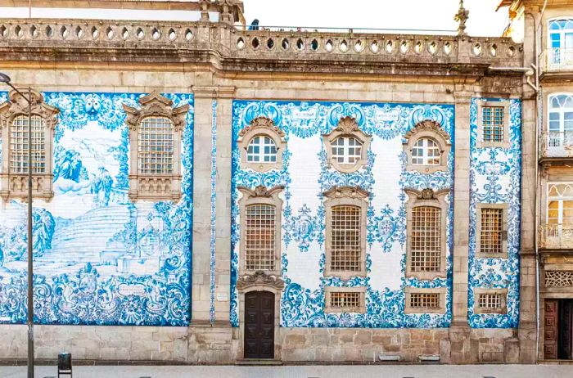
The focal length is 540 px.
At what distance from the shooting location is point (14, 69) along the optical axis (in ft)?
58.5

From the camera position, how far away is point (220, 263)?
1777 centimetres

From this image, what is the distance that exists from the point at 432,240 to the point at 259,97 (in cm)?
767

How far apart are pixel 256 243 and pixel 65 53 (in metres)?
8.86

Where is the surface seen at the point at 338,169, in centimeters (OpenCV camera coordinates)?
(176, -65, 1819)

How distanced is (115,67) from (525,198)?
14.5 metres

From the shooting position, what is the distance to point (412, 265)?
1830cm

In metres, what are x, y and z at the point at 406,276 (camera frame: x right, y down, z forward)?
(4.07, 2.99, 18.19)

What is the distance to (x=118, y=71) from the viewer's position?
17891 millimetres

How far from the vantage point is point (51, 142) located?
17812 millimetres

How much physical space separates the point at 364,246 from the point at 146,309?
757 centimetres

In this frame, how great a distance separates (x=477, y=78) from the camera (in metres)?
18.3

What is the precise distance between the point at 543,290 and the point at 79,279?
15.5 meters

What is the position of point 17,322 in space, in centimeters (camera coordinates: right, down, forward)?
(-881, 439, 1756)

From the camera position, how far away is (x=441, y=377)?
16422mm

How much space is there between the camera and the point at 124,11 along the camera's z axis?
1997cm

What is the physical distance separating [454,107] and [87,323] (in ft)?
46.9

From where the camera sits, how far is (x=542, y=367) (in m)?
17.7
